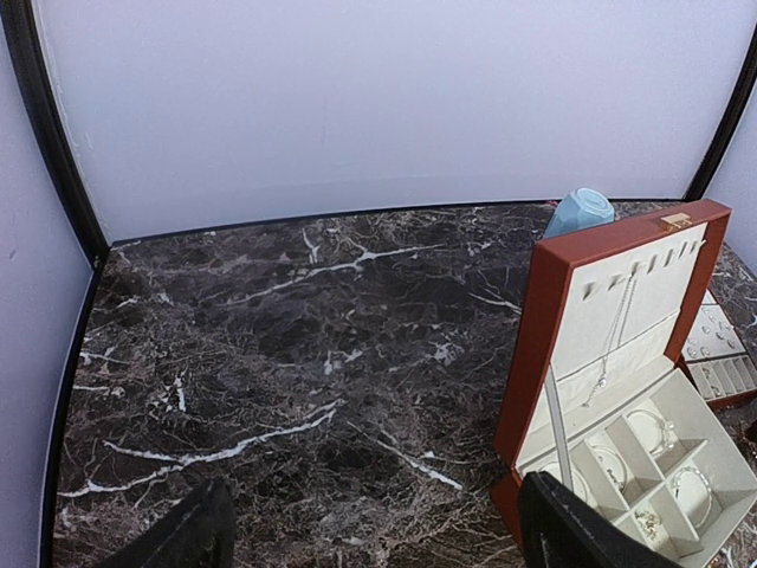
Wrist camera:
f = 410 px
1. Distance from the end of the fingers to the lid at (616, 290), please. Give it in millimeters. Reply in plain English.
The fingertips are 228 mm from the lid at (616, 290).
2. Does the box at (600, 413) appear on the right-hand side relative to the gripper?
Yes
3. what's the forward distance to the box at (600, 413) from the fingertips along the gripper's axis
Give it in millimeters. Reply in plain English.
It's 164 mm.
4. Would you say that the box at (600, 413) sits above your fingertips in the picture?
Yes.
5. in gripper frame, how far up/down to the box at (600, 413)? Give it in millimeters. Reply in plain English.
The up/down offset of the box at (600, 413) from the tool axis, in the gripper's frame, is 132 mm down.
